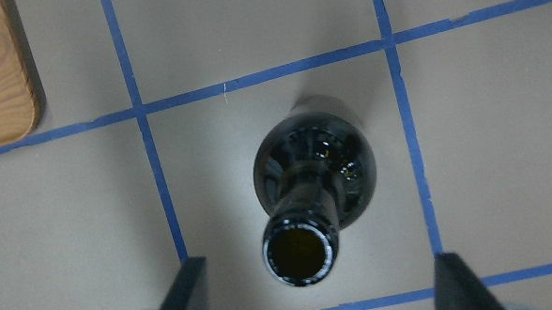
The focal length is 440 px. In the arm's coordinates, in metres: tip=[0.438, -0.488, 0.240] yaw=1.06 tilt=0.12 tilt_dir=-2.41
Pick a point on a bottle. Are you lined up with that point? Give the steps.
Bottle: pixel (299, 193)
Going straight down, the gripper lands at: (320, 243)
Offset right in the image ~ -0.011 m
Offset up in the image ~ 0.015 m
Image right, in the arm's axes = (cos(yaw), sin(yaw)) = (cos(1.06), sin(1.06)) = (0.489, 0.872)
Image up, in the arm's axes = (-sin(yaw), cos(yaw)) = (-0.872, 0.489)
Move = offset right * image right + offset up * image up = -0.011 * (0.489, 0.872) + 0.015 * (-0.872, 0.489) = (-0.018, -0.002) m
Goal = tip + move = (0.438, -0.488) + (-0.018, -0.002) = (0.420, -0.490) m
Distance to move = sqrt((-0.018)**2 + (-0.002)**2) = 0.018 m
Lined up (within 0.02 m)? 0.018 < 0.02, so yes
